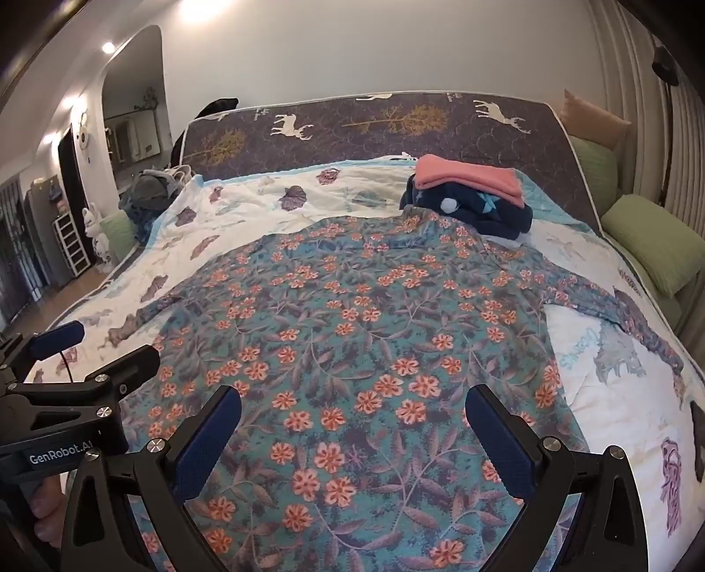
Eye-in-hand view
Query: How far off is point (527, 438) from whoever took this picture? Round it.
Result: 7 centimetres
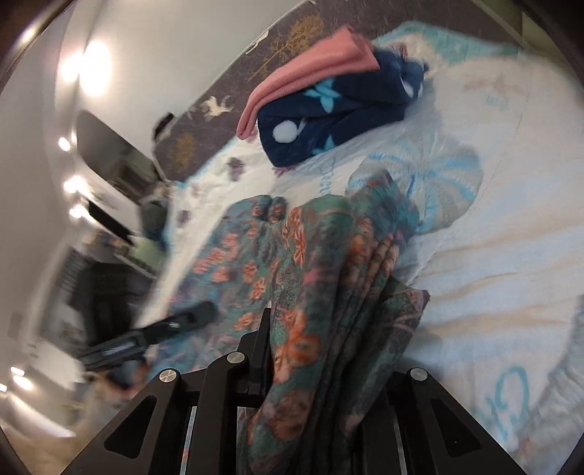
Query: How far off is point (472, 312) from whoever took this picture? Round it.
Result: 6 centimetres
